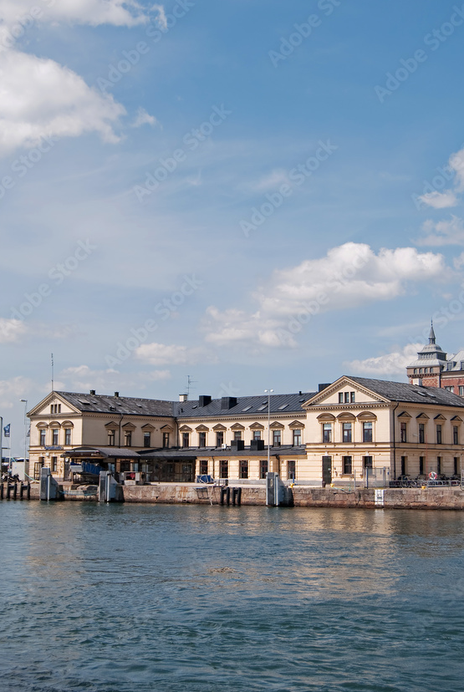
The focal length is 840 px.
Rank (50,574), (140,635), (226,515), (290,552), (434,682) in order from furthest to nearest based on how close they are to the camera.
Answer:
(226,515) → (290,552) → (50,574) → (140,635) → (434,682)

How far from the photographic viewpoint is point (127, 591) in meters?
28.5

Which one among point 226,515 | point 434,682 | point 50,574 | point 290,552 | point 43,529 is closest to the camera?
point 434,682

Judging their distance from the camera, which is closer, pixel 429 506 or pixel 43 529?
pixel 43 529

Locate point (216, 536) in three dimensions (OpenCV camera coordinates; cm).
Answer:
(-85, 1072, 4727)

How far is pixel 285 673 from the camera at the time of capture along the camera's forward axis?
1872 centimetres

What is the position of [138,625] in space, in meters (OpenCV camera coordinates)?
(-2.59, 7.75, 23.31)

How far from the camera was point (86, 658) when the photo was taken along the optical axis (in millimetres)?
19920

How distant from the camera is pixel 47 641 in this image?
70.4 ft

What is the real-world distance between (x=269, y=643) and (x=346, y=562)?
14427mm

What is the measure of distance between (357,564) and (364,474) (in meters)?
46.6

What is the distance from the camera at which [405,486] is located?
75360mm

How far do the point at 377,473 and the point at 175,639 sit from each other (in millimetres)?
59129

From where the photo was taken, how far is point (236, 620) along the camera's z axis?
23.9 meters

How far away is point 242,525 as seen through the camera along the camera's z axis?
54.7 meters

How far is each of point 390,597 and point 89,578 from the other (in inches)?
437

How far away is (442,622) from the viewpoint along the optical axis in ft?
77.8

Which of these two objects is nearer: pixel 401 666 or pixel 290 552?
pixel 401 666

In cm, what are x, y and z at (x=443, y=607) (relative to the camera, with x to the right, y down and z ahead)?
(647, 799, 2577)

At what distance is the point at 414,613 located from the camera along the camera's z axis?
24.9m

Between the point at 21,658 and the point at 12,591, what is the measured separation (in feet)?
30.3

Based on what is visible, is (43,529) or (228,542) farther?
(43,529)

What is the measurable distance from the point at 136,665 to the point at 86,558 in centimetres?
1801
